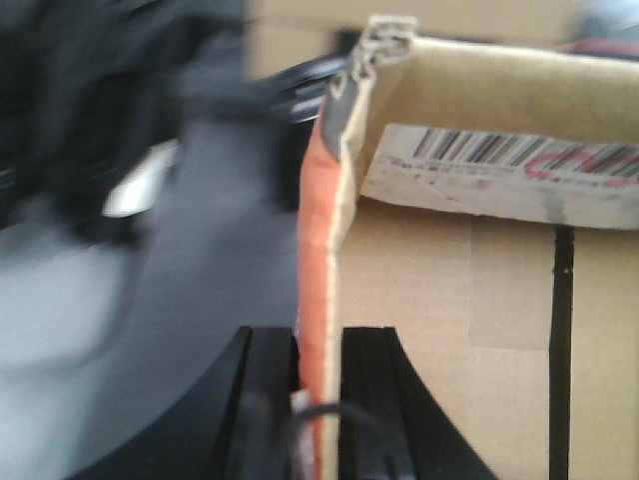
How far back from the lens is the surface at 552,282?
A) 6 inches B) 9 inches
Answer:
B
How far back from the lens is the surface at 593,67?
A) 4 inches B) 6 inches
Answer:
A
How far back from the lens is the surface at 495,304?
A) 18 inches B) 36 inches C) 5 inches D) 9 inches
Answer:
D
How far back from the lens is the surface at 369,254?
A) 9 inches B) 5 inches C) 16 inches
Answer:
A
How far back from the lens is the surface at 456,321?
A) 20 inches B) 9 inches
Answer:
B
How far back from the lens is the surface at 344,436?
A) 6 inches B) 3 inches
Answer:
B
Find the distance between the surface at 312,200 and the camera.
A) 7 inches B) 4 inches
Answer:
B
